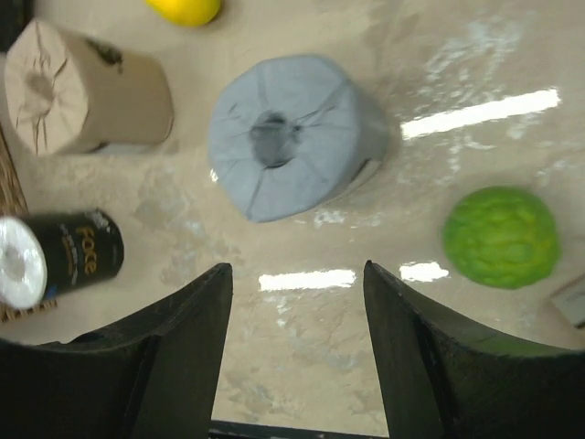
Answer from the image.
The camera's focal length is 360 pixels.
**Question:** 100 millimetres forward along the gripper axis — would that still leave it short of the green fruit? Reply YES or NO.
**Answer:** NO.

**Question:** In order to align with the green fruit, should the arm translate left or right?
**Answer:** Right.

